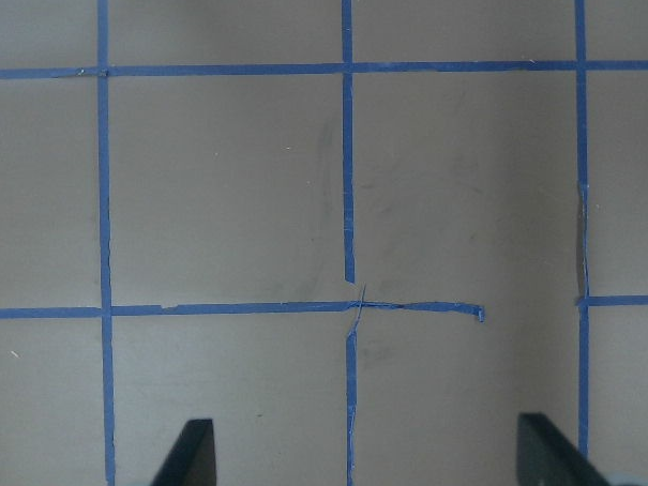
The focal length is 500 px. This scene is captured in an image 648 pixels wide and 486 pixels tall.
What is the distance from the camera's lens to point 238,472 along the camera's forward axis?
499 mm

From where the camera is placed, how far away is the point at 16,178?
0.493 meters

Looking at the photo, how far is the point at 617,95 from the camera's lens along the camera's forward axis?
501 millimetres

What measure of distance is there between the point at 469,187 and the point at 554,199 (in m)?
0.087

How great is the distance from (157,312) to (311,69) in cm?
28.6

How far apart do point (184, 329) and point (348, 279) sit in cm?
17.1

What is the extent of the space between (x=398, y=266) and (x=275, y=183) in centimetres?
14.8

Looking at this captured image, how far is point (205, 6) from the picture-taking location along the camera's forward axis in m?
0.493

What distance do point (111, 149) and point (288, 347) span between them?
0.264 meters

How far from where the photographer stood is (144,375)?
0.497 meters

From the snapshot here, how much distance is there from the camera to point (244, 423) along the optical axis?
0.499 meters

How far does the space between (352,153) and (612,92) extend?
0.269 metres

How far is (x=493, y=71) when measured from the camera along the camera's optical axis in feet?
1.635

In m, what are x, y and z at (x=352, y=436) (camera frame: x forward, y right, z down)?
(0.501, 0.029, 0.196)

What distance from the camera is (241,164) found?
0.496 meters

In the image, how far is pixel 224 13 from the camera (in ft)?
1.618

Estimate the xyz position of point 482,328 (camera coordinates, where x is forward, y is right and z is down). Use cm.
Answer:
(50.2, 16.0, 8.6)

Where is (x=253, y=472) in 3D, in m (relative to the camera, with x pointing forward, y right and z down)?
(0.500, -0.071, 0.232)
